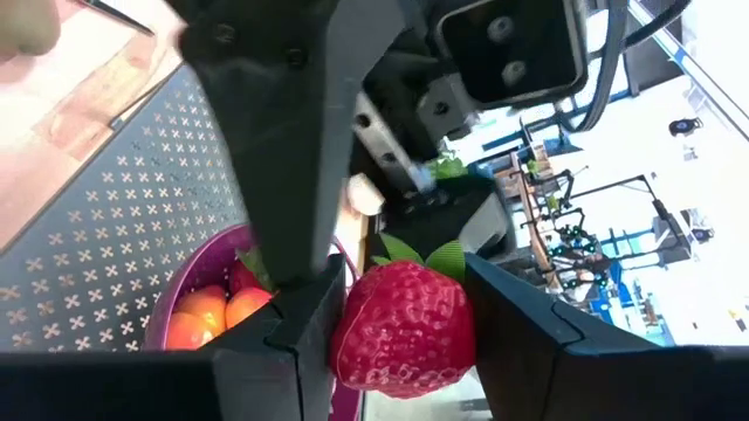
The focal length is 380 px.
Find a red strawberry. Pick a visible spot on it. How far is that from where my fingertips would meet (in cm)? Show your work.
Where the fingertips would meet: at (409, 272), depth ≈ 10.9 cm
Red strawberry: at (403, 328), depth ≈ 8.5 cm
Forward = object depth − fingertip depth = 8.5 − 10.9 = -2.4 cm
Right of the fingertips ≈ -0.4 cm
Down from the fingertips ≈ 0.8 cm
Straight-line distance = √(forward² + right² + down²) = √((-2.4)² + (-0.4)² + 0.8²) = 2.6 cm
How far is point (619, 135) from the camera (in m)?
4.115
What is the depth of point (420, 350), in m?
0.085
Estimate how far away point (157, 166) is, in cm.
26.0
